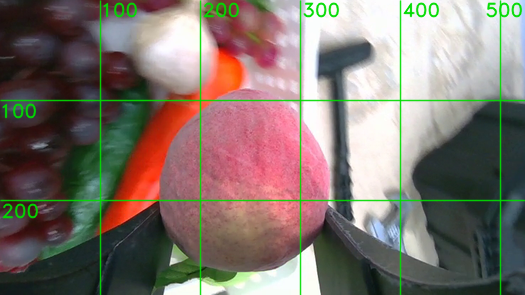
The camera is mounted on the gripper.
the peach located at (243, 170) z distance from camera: 100 millimetres
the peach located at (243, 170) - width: 63 millimetres
